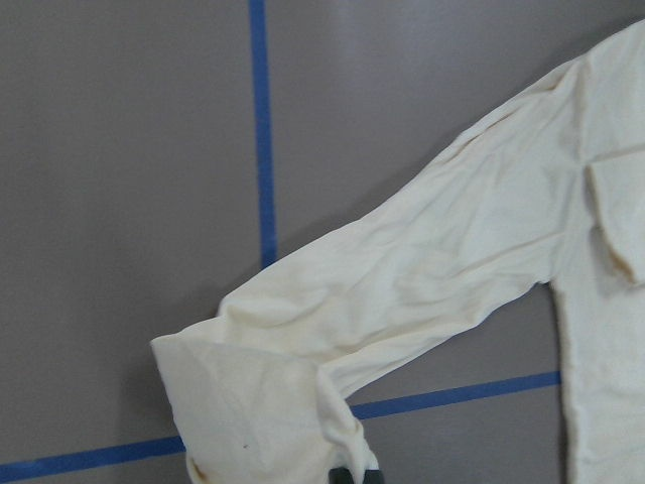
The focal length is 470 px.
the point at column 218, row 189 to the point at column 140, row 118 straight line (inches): 2.4
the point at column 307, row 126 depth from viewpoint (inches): 11.9
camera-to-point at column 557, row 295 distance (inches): 13.7
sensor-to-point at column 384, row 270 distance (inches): 11.9
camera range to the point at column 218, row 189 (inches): 11.2
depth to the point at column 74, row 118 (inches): 10.4
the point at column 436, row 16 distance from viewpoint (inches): 13.0
